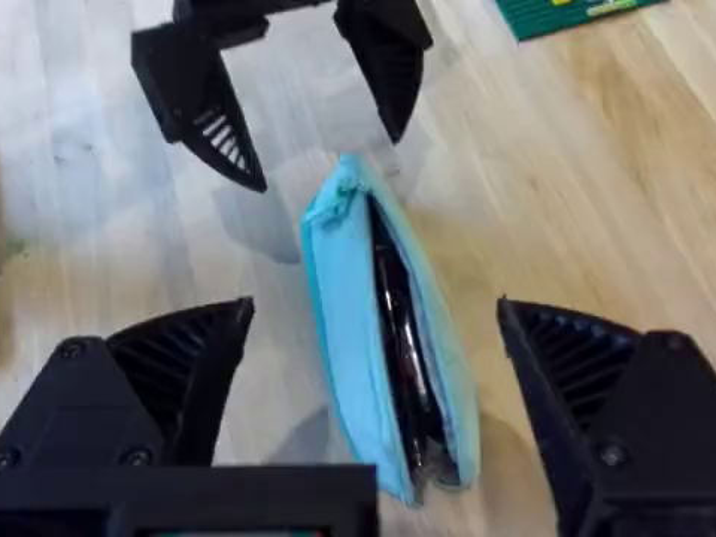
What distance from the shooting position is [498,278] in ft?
1.372

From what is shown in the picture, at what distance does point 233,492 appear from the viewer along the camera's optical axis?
9.9 cm

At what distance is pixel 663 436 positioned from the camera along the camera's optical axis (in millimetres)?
112

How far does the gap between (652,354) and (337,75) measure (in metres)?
0.419

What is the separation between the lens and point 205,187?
455mm

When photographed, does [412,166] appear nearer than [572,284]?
No

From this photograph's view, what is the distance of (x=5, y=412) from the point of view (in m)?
0.394

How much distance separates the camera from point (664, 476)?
0.339ft

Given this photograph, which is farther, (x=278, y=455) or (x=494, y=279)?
(x=494, y=279)

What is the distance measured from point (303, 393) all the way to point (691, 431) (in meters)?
0.305

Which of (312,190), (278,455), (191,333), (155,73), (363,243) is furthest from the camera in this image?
(312,190)

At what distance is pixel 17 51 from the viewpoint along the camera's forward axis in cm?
51.3

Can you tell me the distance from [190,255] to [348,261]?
0.153 meters

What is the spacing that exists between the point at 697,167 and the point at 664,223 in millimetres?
63

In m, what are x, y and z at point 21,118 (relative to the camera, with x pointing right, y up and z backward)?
(-0.296, 0.133, -0.485)

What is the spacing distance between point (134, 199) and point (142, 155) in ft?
0.136

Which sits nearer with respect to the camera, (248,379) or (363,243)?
(363,243)

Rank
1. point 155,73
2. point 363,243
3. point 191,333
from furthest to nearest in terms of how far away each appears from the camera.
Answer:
point 363,243 > point 155,73 > point 191,333

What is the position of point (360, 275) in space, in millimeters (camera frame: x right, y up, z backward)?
(1, -4, -338)

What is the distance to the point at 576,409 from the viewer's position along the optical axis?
12.9 centimetres

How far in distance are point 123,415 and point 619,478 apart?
0.342 ft

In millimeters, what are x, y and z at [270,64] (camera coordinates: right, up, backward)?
(-80, 187, -500)

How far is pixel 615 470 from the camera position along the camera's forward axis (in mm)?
106
